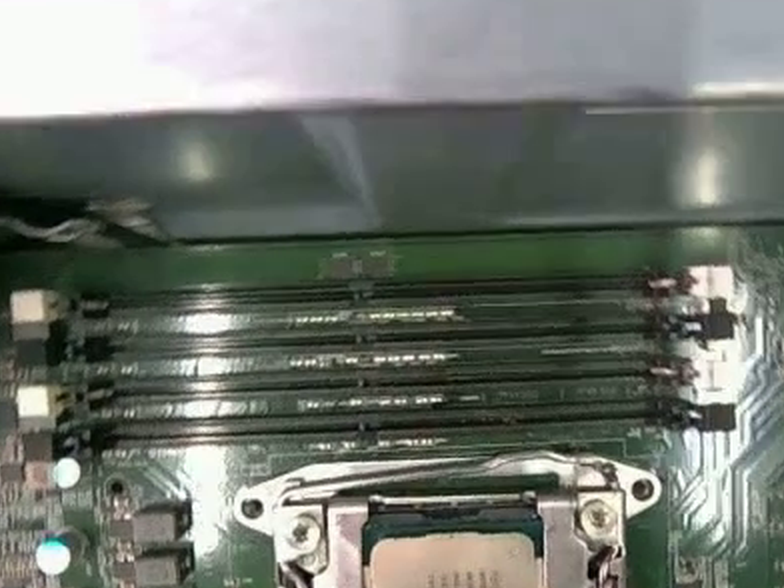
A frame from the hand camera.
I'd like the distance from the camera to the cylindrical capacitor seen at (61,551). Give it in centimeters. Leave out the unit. 18.2
